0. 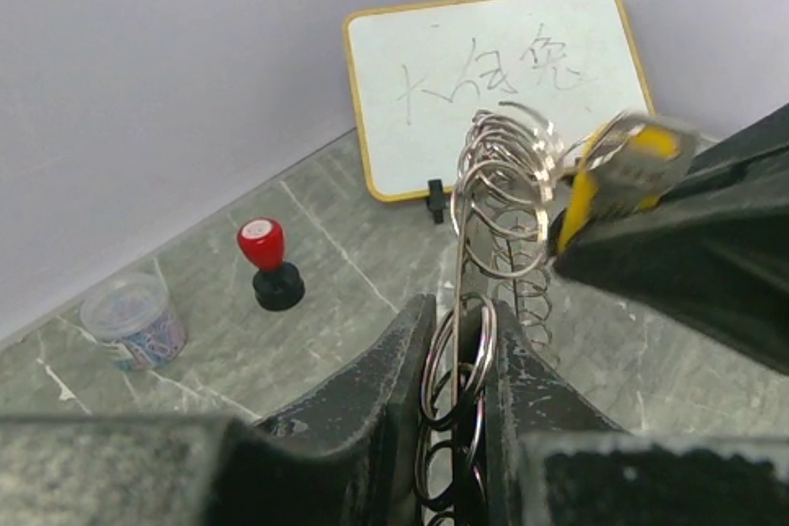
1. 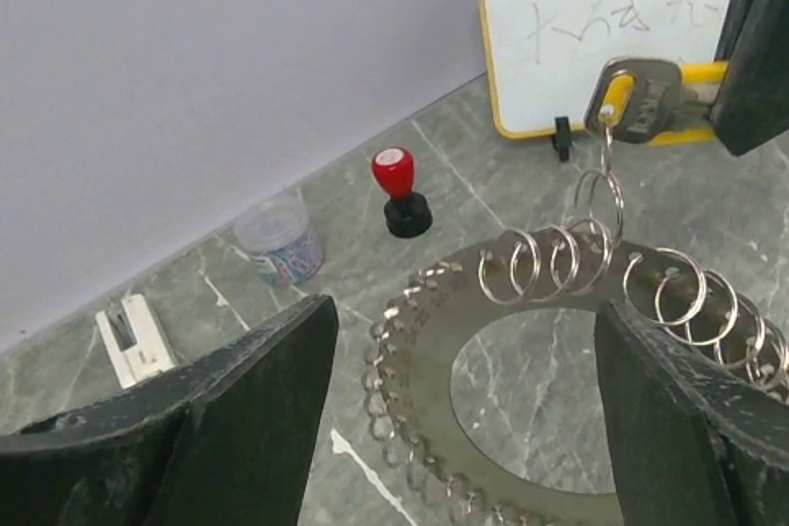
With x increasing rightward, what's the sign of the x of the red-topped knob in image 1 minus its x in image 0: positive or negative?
Positive.
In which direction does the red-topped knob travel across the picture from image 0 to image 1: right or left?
Right.
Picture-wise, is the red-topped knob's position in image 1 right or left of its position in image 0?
Right.
